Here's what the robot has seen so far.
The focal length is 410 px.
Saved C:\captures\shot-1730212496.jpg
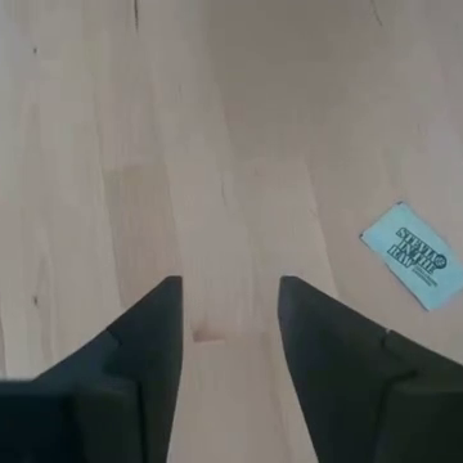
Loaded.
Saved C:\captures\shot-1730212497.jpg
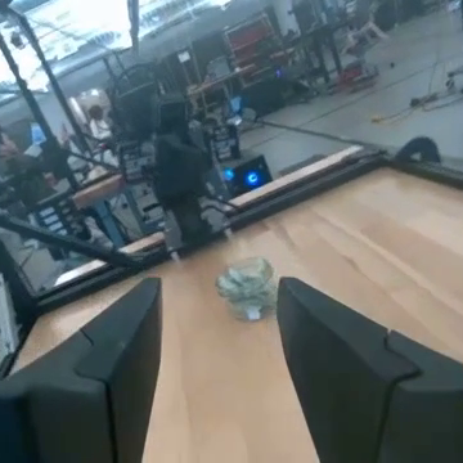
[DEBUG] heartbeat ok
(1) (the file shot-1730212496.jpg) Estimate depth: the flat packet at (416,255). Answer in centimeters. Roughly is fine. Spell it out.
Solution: Twenty-five centimetres
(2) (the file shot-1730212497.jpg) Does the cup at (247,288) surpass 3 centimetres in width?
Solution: Yes
